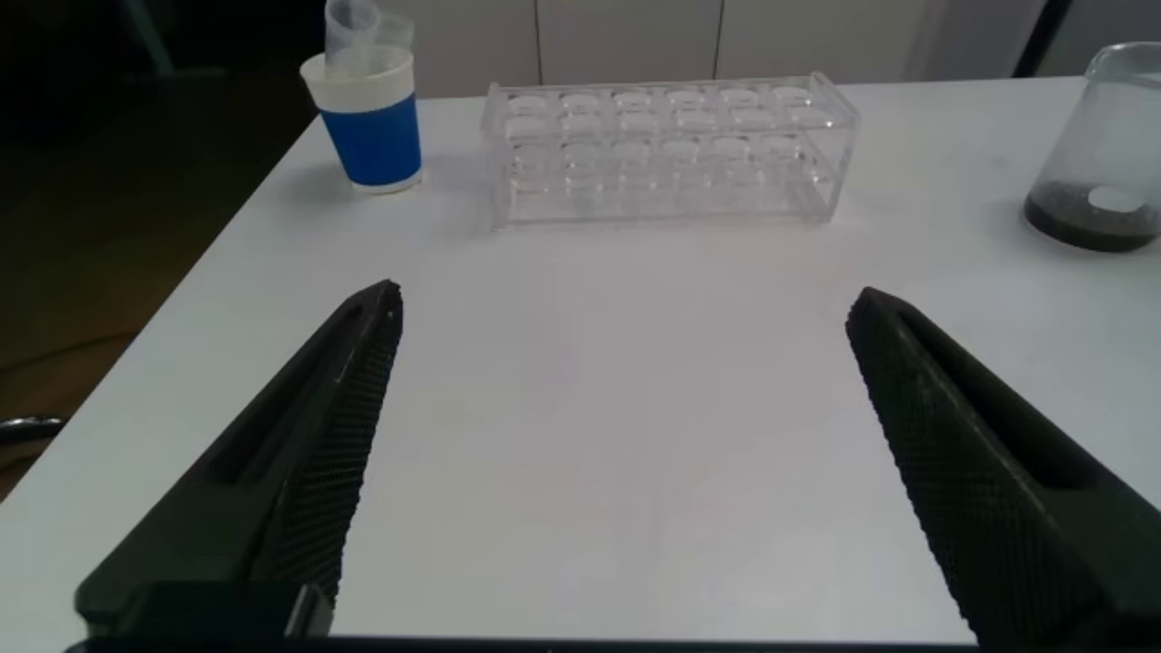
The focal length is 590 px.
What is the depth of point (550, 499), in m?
0.254
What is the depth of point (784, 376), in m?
0.299
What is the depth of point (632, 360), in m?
0.312
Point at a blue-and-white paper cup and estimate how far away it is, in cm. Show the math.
Position in the image: (365, 106)
Edge pixels: (326, 126), (416, 118)
Size in pixels = sqrt((416 - 326)^2 + (126 - 118)^2) = 90 px
Actual size ≈ 6.4 cm
Distance = focal length * actual size / size in pixels = 590 * 6.4 / 90 = 42.0 cm
